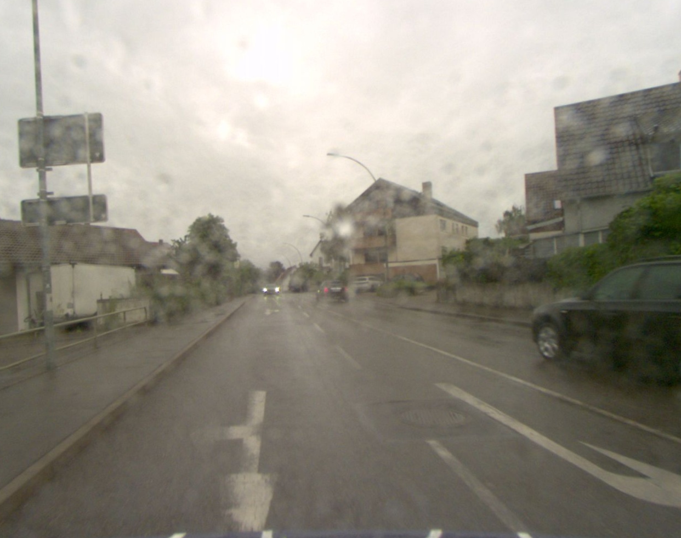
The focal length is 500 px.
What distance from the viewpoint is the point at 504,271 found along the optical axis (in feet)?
64.7

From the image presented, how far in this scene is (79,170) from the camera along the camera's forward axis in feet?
27.5

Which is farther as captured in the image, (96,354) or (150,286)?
(150,286)

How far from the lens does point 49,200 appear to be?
8289 mm

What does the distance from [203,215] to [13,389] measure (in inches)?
2596

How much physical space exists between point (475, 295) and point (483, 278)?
1.14 meters

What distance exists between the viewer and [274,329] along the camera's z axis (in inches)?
620

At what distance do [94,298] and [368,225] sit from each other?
38.3 meters

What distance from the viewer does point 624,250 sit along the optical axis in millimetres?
13746

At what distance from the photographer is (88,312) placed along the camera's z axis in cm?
1671

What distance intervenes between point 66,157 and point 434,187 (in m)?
53.3

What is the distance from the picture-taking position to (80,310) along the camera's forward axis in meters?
16.4

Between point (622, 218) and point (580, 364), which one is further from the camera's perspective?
point (622, 218)

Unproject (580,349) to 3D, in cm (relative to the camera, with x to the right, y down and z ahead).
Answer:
(356, 123, 823)

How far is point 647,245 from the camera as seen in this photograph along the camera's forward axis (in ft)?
43.1

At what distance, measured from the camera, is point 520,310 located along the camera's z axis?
60.9 feet

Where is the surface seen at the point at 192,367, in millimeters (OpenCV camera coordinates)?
(-2978, 1948, 9499)

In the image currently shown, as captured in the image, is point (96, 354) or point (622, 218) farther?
point (622, 218)

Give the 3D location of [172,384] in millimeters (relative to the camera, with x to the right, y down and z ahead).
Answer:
(-2833, 1931, 7955)

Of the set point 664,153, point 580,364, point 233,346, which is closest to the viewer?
point 580,364

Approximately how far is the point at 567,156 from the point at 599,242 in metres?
7.79

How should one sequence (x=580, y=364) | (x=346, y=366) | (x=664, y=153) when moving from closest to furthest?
(x=580, y=364) < (x=346, y=366) < (x=664, y=153)

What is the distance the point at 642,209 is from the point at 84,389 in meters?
12.5
